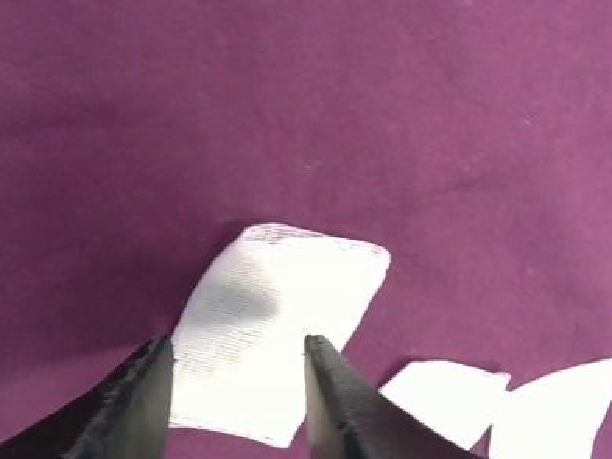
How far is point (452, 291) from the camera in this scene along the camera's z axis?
0.180 m

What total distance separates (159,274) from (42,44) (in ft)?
0.191

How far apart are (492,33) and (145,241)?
0.096m

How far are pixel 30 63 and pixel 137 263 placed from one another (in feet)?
0.166

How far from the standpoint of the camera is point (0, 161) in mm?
122

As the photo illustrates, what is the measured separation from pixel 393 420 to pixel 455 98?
8.8 centimetres

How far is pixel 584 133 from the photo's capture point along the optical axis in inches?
6.67

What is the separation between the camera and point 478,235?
0.174 metres

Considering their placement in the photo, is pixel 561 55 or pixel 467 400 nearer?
pixel 561 55

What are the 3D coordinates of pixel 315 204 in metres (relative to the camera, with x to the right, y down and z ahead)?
(0.002, -0.006, 0.152)

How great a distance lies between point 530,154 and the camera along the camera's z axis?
0.167m

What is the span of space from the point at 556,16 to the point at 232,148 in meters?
0.085

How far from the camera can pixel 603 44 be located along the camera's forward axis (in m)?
0.159

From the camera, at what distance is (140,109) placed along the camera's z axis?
0.418 feet

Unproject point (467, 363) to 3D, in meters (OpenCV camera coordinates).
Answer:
(0.052, 0.043, 0.197)

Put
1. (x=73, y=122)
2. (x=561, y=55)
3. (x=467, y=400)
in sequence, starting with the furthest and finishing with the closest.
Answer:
1. (x=467, y=400)
2. (x=561, y=55)
3. (x=73, y=122)

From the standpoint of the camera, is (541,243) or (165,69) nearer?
(165,69)

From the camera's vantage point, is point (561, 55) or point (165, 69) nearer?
point (165, 69)

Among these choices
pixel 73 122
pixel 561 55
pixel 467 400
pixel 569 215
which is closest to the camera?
pixel 73 122

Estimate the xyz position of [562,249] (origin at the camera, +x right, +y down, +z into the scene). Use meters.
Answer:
(0.077, 0.006, 0.187)

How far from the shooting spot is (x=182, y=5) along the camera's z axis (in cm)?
12.1

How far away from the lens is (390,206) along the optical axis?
159 millimetres

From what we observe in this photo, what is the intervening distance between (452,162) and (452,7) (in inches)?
1.52
